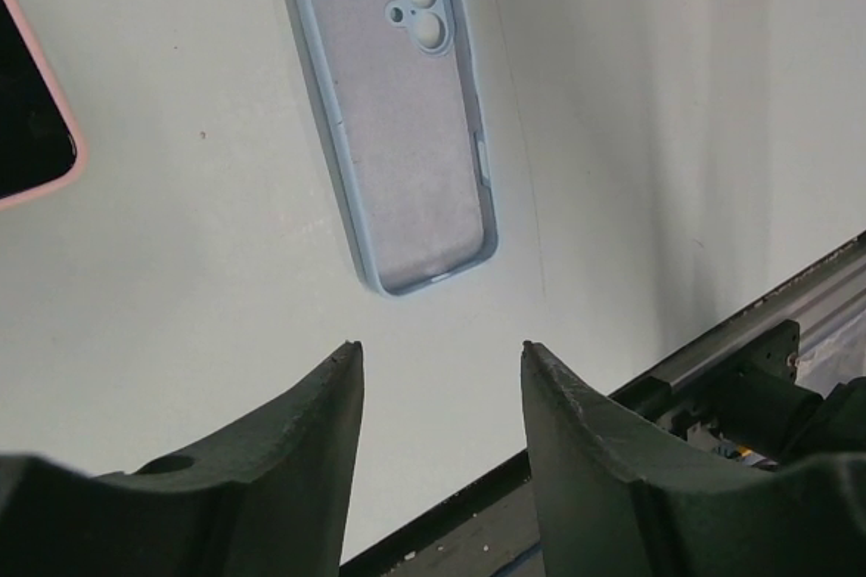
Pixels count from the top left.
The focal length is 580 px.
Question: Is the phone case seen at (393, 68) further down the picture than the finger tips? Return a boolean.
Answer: False.

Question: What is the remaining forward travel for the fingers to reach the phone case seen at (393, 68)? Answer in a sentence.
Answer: The axial distance from the jaws to the phone case seen at (393, 68) is 6.3 inches.

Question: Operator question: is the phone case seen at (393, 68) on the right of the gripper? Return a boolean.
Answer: false

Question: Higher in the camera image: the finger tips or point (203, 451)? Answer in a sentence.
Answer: The finger tips are higher in the camera image.

